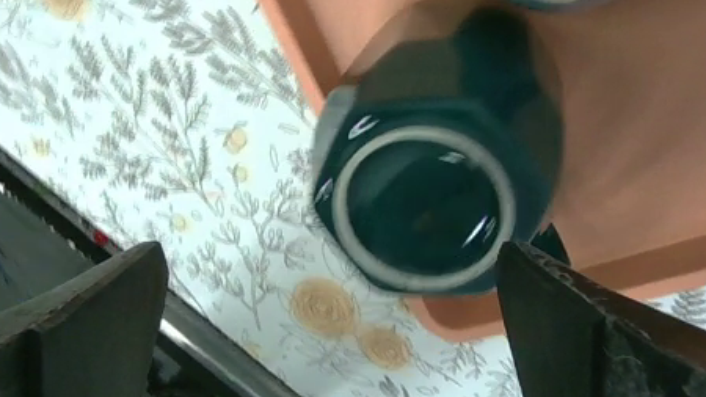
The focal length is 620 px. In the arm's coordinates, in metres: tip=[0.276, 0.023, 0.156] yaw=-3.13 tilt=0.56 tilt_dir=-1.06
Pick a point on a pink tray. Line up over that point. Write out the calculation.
Pink tray: at (695, 79)
Going straight down, the gripper lands at: (348, 225)
Offset right in the image ≈ 0.105 m
Offset up in the image ≈ 0.022 m
Image right, in the arm's axes = (cos(yaw), sin(yaw)) = (cos(-3.13), sin(-3.13)) = (-1.000, -0.012)
Image up, in the arm's axes = (-sin(yaw), cos(yaw)) = (0.012, -1.000)
Move = offset right × image right + offset up × image up = 0.105 × (-1.000, -0.012) + 0.022 × (0.012, -1.000) = (-0.105, -0.023) m
Target = tip + move = (0.276, 0.023) + (-0.105, -0.023) = (0.171, 0.000) m
Distance to move = √((-0.105)² + (-0.023)²) = 0.107 m
Already lined up (within 0.02 m)? 0.107 ≥ 0.02, so no
